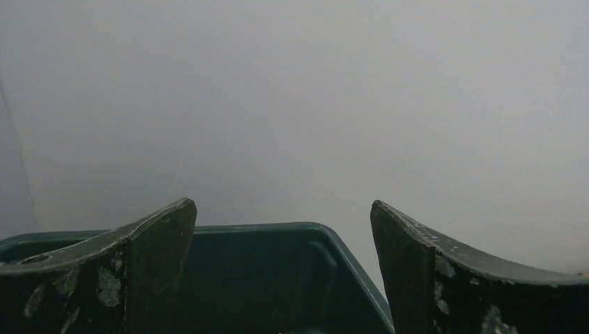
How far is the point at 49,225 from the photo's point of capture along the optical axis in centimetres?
34.1

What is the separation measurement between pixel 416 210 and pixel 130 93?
1.251 ft

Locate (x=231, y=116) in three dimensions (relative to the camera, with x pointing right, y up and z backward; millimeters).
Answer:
(-69, 55, -335)

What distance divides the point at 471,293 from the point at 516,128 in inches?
16.96

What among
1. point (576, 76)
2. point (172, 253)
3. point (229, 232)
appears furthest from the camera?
point (576, 76)

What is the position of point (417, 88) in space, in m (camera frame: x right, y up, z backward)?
(0.146, 0.093, -0.359)

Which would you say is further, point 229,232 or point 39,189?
point 39,189

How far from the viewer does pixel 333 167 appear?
0.38 metres

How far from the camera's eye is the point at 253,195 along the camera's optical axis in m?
0.37

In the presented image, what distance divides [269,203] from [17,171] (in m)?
0.26

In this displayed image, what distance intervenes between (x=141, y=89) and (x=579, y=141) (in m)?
0.57

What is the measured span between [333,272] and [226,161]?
17.2cm

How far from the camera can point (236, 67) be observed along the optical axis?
0.32 metres

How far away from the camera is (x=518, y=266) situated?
0.236 ft

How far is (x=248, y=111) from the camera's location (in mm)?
337

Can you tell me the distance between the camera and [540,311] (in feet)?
0.16

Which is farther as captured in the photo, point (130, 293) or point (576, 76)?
point (576, 76)

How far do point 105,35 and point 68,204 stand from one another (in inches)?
7.45

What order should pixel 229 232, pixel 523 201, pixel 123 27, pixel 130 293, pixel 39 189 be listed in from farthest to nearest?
pixel 523 201 → pixel 39 189 → pixel 123 27 → pixel 229 232 → pixel 130 293

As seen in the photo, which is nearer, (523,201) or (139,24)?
(139,24)

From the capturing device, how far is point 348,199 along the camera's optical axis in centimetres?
39.7

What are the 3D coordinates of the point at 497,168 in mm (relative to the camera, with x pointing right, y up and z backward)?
(281, -2, -417)

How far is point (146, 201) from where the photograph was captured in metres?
0.35
